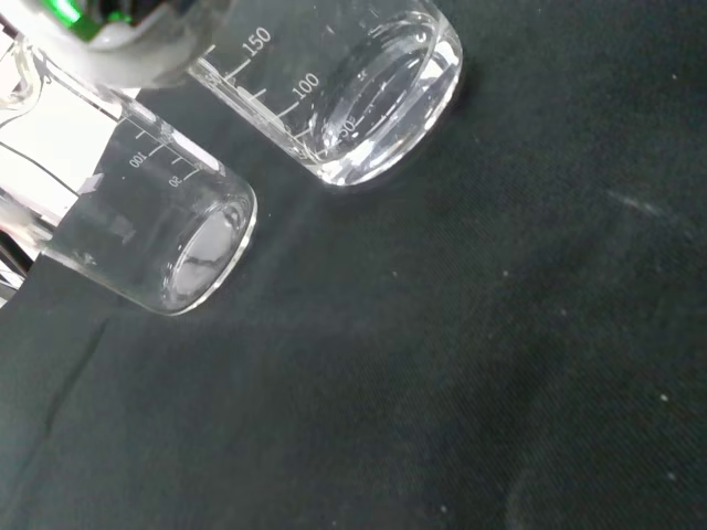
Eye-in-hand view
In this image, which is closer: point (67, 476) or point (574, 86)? point (574, 86)
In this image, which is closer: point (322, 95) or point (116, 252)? point (322, 95)
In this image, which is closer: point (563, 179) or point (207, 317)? point (563, 179)
